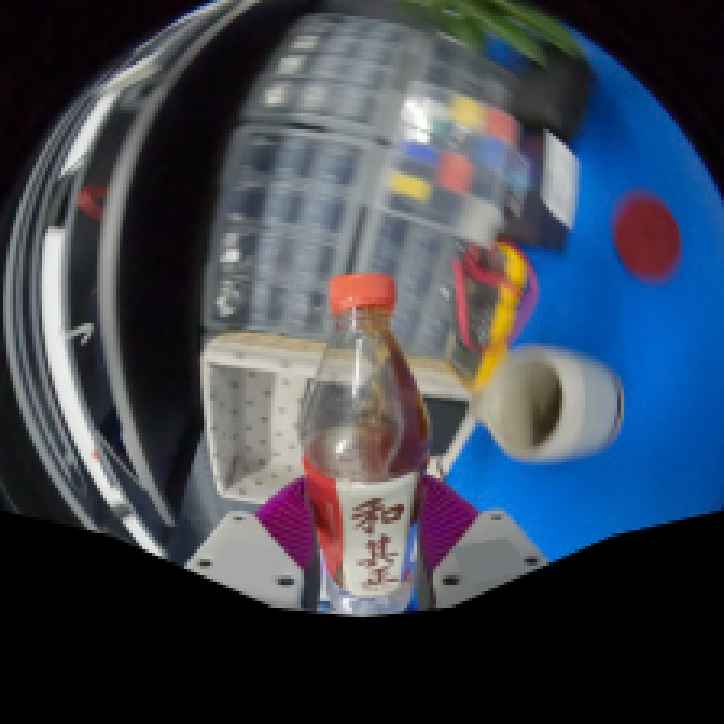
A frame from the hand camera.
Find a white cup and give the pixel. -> 551,402
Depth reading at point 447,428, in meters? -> Approximately 0.360 metres.
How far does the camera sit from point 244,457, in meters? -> Approximately 0.414 metres.
